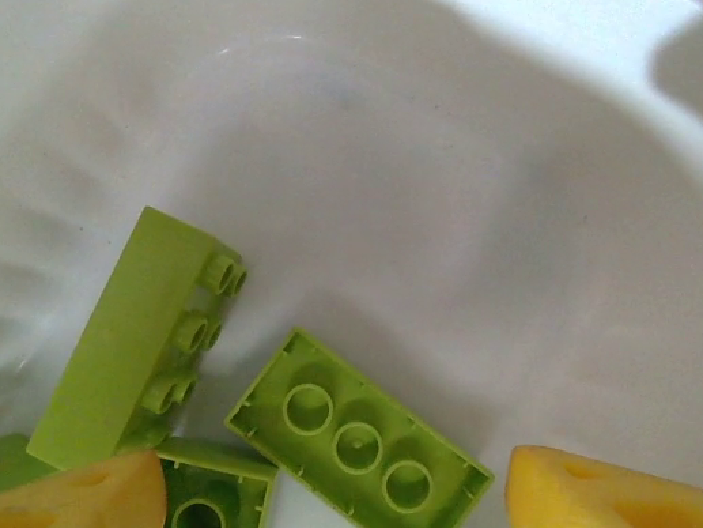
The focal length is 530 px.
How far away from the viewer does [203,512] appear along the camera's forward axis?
126 millimetres

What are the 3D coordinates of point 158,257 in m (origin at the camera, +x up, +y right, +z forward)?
(0.001, -0.045, 0.123)

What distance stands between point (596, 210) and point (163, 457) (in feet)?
0.427

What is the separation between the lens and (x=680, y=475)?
0.100m

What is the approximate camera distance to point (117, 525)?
7.3cm

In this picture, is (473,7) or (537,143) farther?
(537,143)

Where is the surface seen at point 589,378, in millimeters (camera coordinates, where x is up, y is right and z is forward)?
(-30, 62, 140)

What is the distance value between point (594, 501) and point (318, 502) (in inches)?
3.66

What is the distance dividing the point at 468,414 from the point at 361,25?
0.367 ft

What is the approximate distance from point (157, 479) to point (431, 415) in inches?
3.22

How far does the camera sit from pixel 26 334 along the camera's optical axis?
0.480 feet

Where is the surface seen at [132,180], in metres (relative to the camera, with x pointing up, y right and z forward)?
(0.025, -0.065, 0.155)

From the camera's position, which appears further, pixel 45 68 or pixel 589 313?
pixel 589 313

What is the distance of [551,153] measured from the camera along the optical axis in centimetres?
15.1

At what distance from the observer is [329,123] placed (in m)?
0.159

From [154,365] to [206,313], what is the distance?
2.1 cm

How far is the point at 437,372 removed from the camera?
15.0 cm

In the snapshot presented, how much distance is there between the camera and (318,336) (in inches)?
5.94

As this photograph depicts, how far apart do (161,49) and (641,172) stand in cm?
12.8

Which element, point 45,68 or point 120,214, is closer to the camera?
point 45,68

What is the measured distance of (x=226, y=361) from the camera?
0.493 ft
